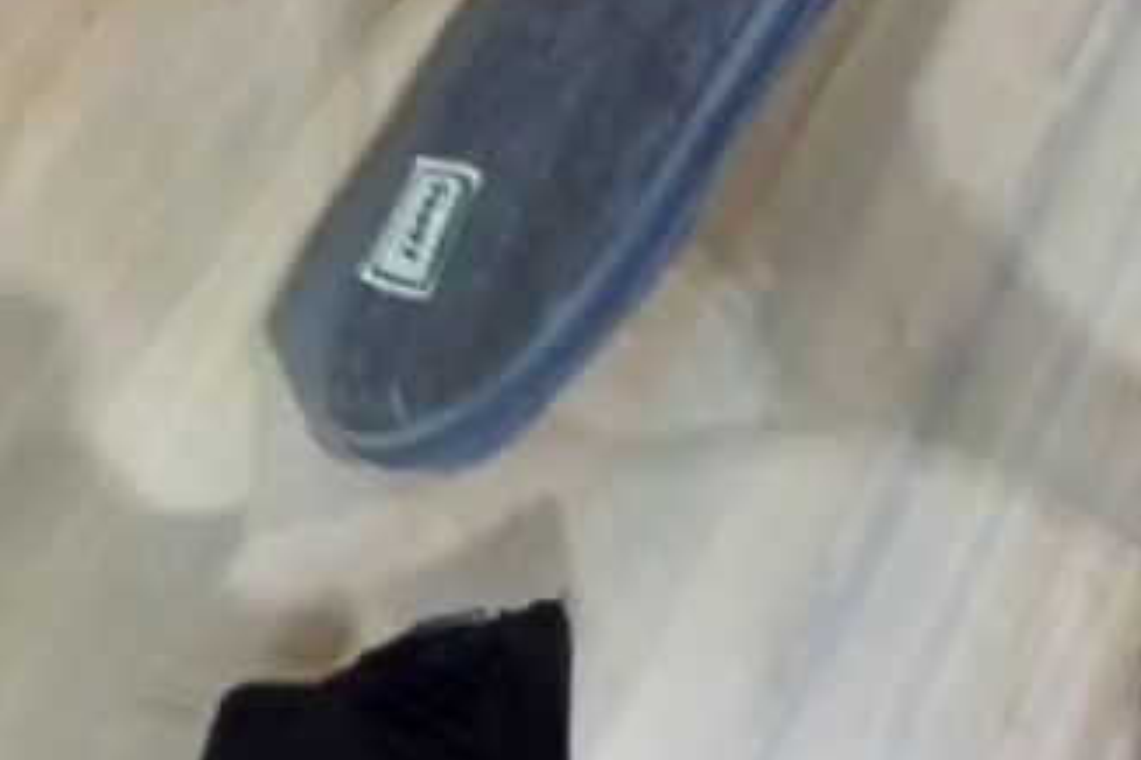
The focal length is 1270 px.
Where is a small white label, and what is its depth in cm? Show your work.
Location: (400, 267)
Edge pixels: (392, 291), (446, 162)
Size in pixels = √((446 - 392)² + (291 - 162)²) = 140 px
Actual size ≈ 3.5 cm
Distance from the camera = focal length · actual size / size in pixels = 1270 · 3.5 / 140 = 31.8 cm
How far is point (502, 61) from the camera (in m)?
0.319
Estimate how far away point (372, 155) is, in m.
0.366
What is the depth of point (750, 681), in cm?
43.7
